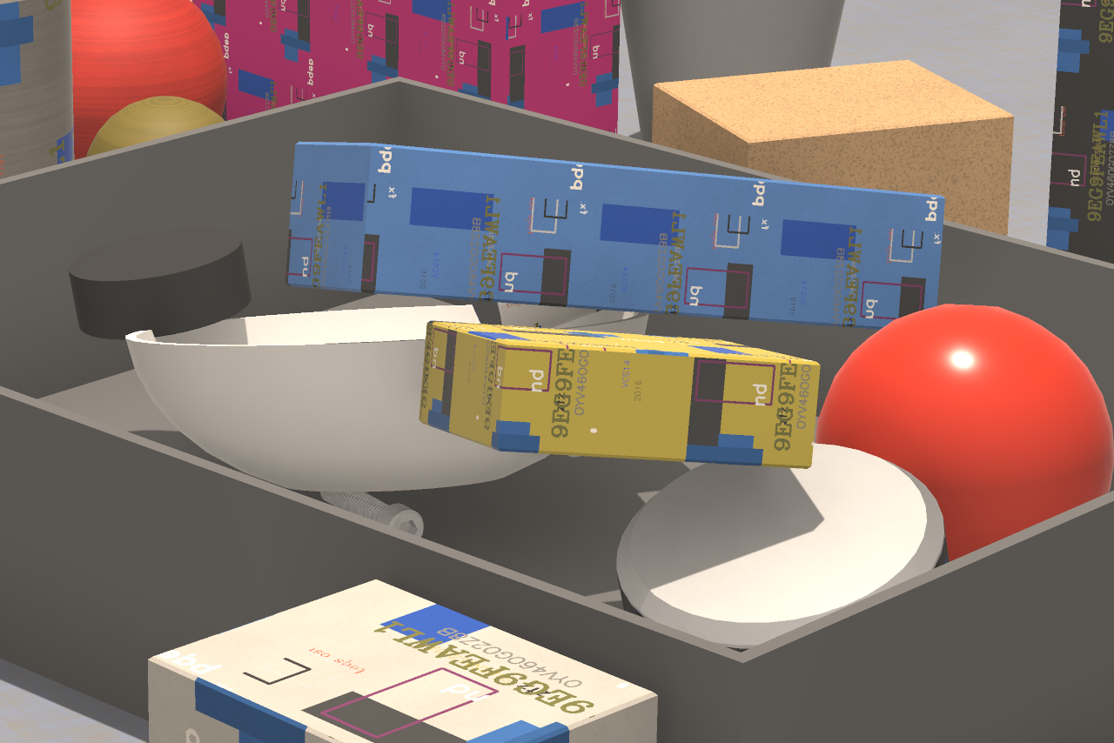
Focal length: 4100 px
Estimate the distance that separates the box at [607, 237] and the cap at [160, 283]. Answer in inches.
5.7 inches
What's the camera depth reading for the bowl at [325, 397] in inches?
43.2 inches
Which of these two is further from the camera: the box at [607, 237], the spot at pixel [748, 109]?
The spot at pixel [748, 109]
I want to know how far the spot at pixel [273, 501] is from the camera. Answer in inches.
39.3 inches
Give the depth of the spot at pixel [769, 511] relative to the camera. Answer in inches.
41.8 inches
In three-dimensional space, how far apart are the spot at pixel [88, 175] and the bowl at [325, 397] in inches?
7.8 inches
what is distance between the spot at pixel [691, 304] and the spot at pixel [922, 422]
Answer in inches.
3.1 inches
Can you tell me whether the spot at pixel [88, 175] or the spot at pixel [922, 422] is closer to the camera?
The spot at pixel [922, 422]
